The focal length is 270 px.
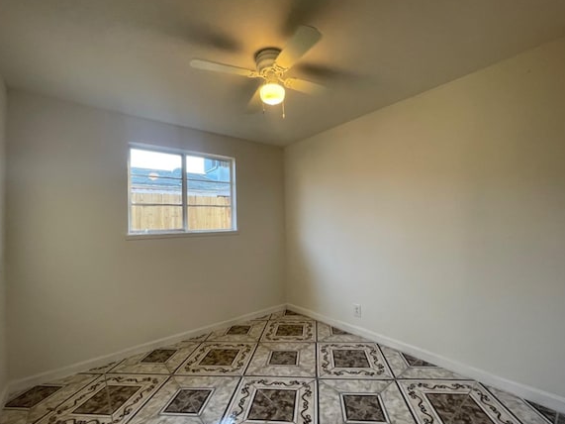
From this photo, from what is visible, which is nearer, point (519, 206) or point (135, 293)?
point (519, 206)

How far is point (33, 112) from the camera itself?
2.29 meters

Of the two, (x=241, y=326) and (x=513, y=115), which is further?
(x=241, y=326)

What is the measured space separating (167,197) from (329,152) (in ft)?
6.23

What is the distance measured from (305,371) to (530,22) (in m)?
2.80

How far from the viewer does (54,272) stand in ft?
7.59

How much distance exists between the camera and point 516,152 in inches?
71.4

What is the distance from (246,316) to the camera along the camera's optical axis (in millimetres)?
3436

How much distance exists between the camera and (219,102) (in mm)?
2461

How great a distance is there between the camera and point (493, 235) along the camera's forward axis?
192cm

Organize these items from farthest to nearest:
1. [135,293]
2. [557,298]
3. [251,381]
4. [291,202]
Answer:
1. [291,202]
2. [135,293]
3. [251,381]
4. [557,298]

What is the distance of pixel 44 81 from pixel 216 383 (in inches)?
103

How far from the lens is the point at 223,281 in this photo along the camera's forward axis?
327cm

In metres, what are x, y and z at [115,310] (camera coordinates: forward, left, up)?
(2.56, 1.54, -0.91)

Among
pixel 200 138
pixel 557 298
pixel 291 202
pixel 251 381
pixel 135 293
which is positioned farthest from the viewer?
pixel 291 202

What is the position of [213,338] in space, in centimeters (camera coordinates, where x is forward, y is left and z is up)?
(297, 75, -138)

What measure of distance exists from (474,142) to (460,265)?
38.2 inches

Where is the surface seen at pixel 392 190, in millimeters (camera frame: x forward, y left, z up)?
(2569, -1067, 203)

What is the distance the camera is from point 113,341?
254cm

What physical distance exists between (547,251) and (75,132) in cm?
372

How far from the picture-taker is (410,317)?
7.96 ft

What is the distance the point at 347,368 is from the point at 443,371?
2.52 ft

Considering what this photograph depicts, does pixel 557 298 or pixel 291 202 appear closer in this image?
pixel 557 298
